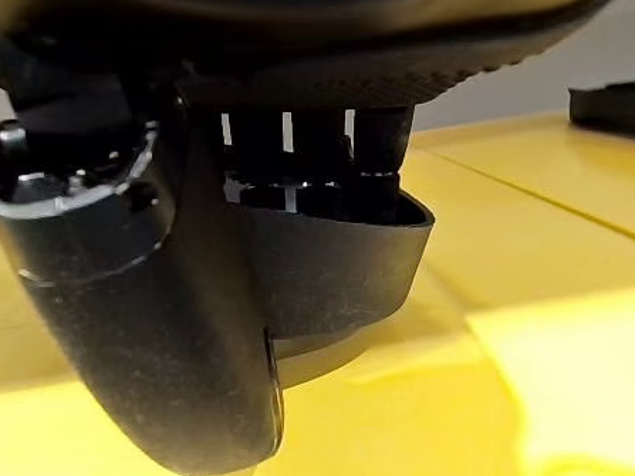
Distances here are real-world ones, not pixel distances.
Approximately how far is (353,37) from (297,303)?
5.3cm

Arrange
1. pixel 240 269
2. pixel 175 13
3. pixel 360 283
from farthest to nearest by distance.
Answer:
pixel 360 283, pixel 240 269, pixel 175 13

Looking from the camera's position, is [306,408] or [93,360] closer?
[93,360]

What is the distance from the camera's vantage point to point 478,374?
0.387ft

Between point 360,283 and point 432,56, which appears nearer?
point 432,56

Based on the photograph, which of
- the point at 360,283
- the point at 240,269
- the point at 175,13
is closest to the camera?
the point at 175,13

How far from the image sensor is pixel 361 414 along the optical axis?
110 mm

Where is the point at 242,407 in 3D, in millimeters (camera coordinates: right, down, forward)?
(-13, 28, 72)

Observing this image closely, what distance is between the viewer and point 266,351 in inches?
3.08

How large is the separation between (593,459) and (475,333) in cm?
3.8

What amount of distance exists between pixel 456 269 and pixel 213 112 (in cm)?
12.4

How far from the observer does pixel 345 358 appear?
0.410ft

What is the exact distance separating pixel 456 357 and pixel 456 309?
0.022 m

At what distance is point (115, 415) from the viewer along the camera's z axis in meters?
0.067

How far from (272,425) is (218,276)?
34mm

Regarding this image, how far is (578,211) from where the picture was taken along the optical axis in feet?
0.677

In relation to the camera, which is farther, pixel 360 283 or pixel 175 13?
pixel 360 283

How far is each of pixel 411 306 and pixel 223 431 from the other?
87mm

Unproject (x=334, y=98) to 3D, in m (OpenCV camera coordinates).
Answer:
(0.003, -0.023, 0.069)

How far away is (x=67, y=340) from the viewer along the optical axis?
0.190 feet

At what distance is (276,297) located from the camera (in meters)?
0.085

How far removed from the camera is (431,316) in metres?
0.139

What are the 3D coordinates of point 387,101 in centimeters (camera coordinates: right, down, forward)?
(1.2, -2.3, 7.3)
